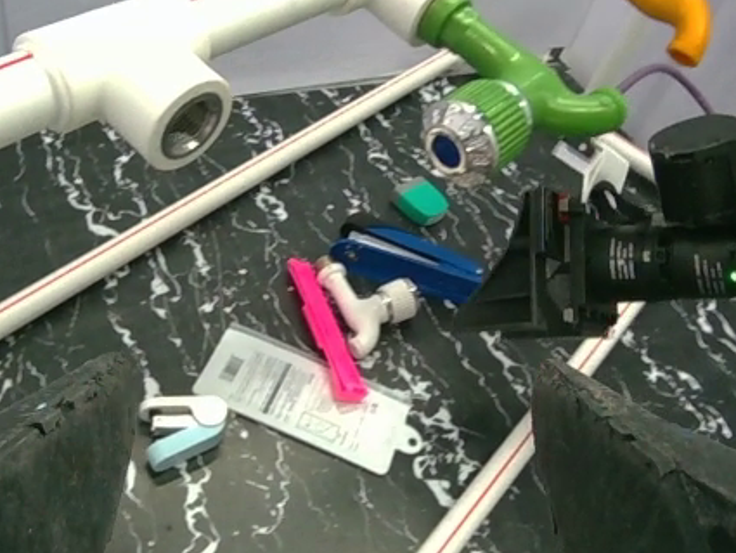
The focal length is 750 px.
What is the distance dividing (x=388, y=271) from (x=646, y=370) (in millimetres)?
276

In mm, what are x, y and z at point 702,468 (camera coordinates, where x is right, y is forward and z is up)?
(39, 89, -23)

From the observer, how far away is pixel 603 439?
0.359ft

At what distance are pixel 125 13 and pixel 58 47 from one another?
0.097 ft

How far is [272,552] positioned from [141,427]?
14.1 centimetres

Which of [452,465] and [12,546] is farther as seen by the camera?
[452,465]

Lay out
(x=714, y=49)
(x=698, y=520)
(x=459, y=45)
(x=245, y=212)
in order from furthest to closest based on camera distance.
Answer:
(x=714, y=49)
(x=245, y=212)
(x=459, y=45)
(x=698, y=520)

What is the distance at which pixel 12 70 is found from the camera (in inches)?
9.03

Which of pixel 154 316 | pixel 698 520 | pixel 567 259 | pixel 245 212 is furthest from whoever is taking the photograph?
pixel 245 212

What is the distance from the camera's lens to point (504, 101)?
0.985 ft

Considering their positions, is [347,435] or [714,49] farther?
[714,49]

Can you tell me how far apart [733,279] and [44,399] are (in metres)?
0.472

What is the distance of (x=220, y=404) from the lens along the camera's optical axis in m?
0.580

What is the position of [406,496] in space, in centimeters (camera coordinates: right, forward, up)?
(3.0, 59.9, -17.6)

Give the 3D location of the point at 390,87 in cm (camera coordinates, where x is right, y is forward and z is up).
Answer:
(2.7, 93.6, 23.5)

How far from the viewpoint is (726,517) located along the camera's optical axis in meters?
0.076

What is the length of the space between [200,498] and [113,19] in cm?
39.9

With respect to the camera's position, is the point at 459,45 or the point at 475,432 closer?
the point at 459,45

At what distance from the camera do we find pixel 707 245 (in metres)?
0.495

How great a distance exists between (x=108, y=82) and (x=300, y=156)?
1.945 ft

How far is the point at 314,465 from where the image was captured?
596 mm

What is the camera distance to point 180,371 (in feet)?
2.042

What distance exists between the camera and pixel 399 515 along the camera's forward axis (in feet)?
1.925
